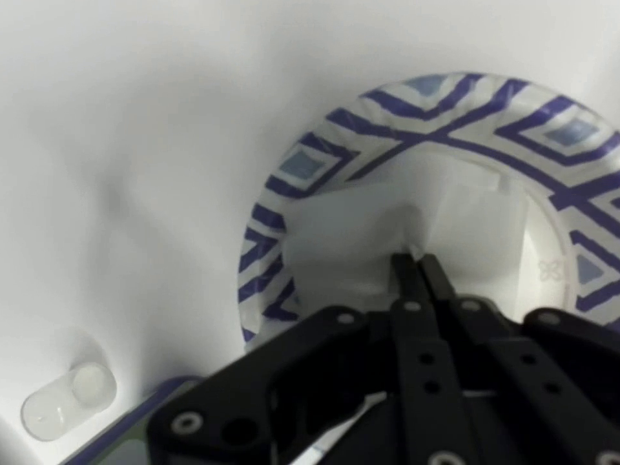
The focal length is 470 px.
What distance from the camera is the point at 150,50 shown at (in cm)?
21.2

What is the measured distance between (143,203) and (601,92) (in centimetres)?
19.7

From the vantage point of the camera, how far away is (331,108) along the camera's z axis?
0.654 feet

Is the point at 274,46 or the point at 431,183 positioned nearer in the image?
the point at 431,183

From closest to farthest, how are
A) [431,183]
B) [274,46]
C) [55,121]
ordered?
[431,183] < [274,46] < [55,121]

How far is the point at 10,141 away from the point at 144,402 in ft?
0.455

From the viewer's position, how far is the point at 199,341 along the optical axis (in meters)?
0.222

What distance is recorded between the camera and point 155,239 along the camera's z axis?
0.221 metres

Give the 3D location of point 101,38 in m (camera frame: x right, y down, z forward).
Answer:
(-0.093, -0.087, 0.215)

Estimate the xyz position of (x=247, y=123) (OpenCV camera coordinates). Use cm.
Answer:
(-2.7, -4.8, 20.7)

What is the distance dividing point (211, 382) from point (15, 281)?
0.614 ft

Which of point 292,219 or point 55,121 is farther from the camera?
point 55,121

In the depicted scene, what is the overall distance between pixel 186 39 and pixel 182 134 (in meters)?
0.041

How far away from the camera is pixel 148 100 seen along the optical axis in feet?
0.703

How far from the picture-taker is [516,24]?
0.182 meters

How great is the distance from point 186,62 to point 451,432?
0.188m

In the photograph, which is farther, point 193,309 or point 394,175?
point 193,309

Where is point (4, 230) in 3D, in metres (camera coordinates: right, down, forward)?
(-0.148, -0.001, 0.235)

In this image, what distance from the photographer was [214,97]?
0.684 ft

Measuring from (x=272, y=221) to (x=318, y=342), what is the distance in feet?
0.264

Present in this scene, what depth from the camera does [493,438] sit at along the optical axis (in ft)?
0.274

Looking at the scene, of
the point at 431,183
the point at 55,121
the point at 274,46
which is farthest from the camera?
the point at 55,121

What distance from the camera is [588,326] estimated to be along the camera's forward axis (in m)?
0.116
